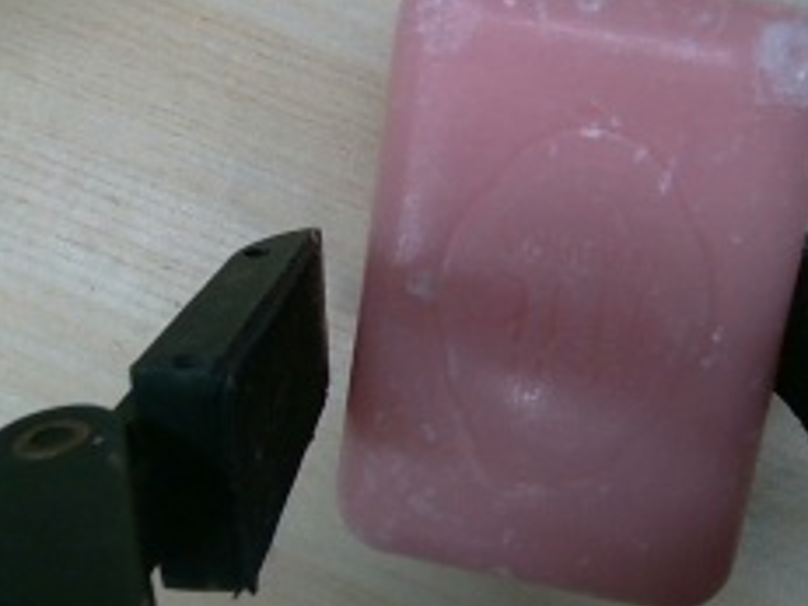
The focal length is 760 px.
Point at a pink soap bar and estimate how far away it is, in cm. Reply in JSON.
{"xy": [610, 113], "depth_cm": 7.6}
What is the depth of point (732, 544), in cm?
8.4
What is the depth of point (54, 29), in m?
0.124
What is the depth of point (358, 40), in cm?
11.9
